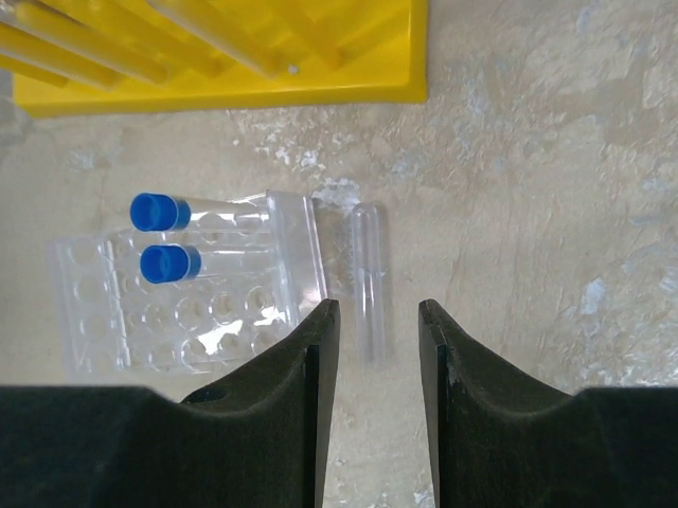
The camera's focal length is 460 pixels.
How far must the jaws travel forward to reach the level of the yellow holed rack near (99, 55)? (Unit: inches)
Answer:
4.2 in
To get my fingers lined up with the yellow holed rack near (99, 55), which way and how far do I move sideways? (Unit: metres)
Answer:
left 0.119 m
